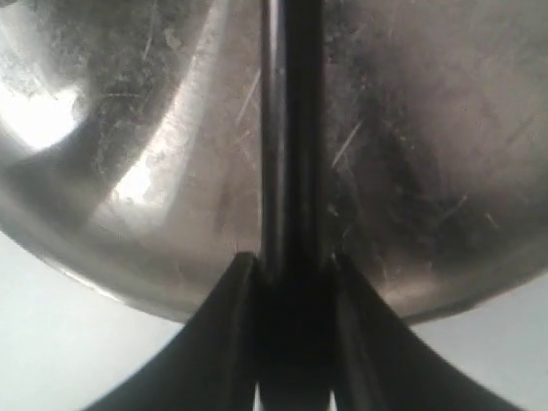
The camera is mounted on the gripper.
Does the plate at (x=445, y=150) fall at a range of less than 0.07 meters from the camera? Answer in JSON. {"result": false}
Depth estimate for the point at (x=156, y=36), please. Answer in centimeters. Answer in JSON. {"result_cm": 14.5}
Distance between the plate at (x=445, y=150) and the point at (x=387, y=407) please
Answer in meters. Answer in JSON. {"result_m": 0.086}
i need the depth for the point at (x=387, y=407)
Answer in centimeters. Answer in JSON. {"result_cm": 6.7}
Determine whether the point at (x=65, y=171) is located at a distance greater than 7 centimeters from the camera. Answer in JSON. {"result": true}
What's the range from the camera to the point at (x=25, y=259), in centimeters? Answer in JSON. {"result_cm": 17.4}
